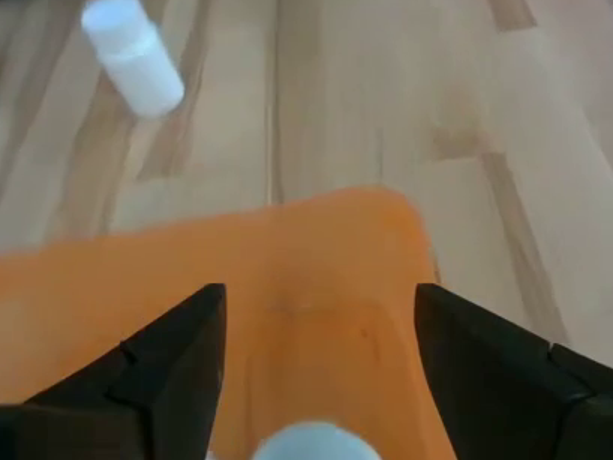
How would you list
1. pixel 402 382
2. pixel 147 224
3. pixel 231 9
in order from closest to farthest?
pixel 402 382 < pixel 147 224 < pixel 231 9

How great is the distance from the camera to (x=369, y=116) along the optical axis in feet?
0.945

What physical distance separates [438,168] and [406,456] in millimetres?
141

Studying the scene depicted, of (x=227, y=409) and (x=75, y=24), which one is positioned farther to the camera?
(x=75, y=24)

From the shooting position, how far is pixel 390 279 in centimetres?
22.6

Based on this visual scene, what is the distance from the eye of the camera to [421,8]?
0.338m

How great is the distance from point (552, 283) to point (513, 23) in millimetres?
184

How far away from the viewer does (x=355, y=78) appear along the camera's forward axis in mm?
310

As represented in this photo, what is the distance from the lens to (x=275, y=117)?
303 millimetres

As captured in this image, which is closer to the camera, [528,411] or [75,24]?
[528,411]

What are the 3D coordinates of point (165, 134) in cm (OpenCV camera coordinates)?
(-9.2, -6.3, 31.4)

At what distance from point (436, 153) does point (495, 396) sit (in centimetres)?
20.4

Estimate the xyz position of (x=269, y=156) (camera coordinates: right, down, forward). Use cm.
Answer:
(-2.2, -4.3, 28.5)

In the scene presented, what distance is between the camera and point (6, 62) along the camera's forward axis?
409 millimetres

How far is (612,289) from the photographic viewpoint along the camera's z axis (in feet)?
0.674

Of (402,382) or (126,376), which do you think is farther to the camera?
(402,382)

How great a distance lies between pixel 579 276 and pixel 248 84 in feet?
0.742

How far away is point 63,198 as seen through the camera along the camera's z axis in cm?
29.9

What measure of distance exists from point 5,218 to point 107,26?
0.135 m

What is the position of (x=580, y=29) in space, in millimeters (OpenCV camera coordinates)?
(163, -120, 296)

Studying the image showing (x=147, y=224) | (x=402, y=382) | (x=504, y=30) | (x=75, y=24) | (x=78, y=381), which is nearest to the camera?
(x=78, y=381)

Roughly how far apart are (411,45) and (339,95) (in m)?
0.061

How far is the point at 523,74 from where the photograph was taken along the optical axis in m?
0.284
